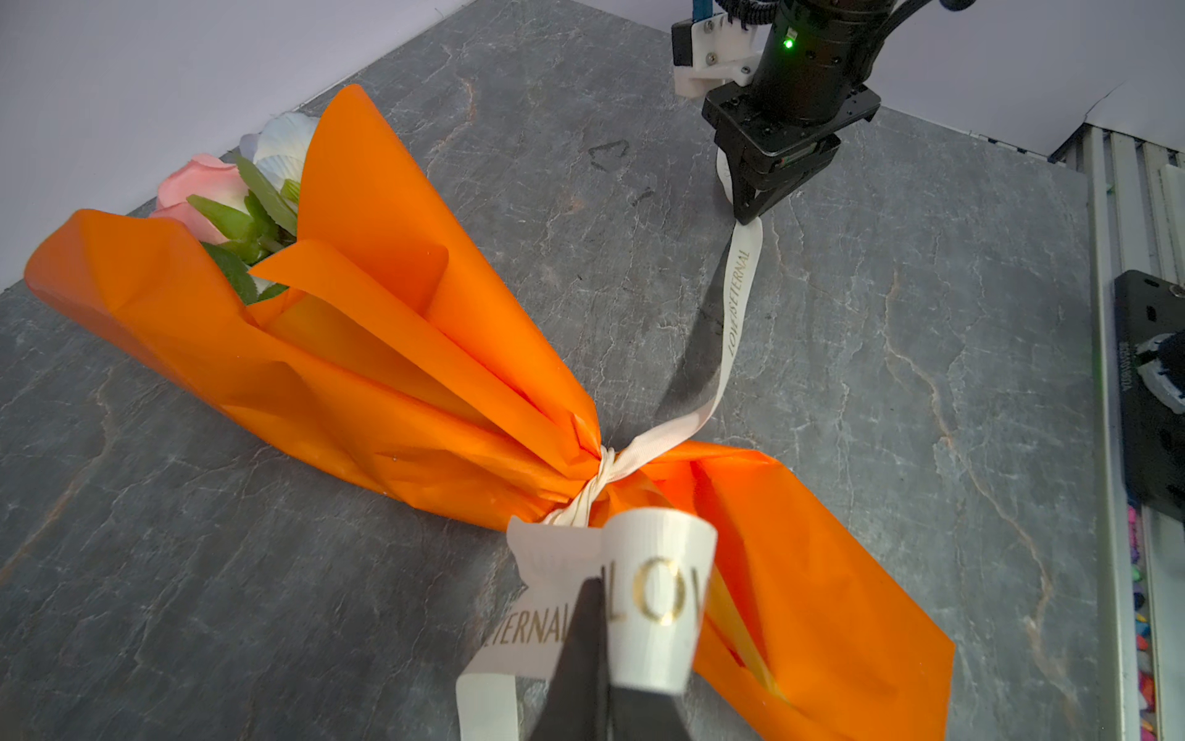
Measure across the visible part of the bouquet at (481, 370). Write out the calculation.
Real span ≈ 47.9 cm
Opposite edges: (172, 175), (952, 667)
Span in the image = √((952 - 172)² + (667 - 175)²) = 922 px
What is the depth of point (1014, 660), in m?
0.213
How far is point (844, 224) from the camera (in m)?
0.361
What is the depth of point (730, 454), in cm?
23.0
